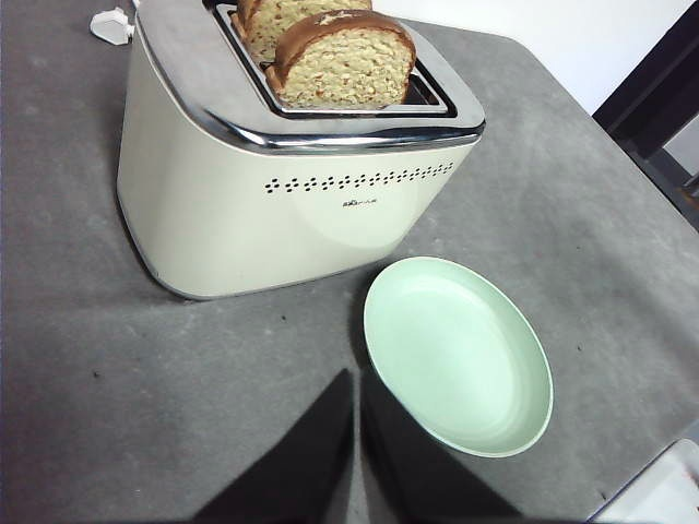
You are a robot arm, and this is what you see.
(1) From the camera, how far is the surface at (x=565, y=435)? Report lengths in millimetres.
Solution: ~485 mm
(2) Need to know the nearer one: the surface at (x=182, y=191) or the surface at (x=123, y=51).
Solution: The surface at (x=182, y=191)
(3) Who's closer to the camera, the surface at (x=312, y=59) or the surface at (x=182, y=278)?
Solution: The surface at (x=312, y=59)
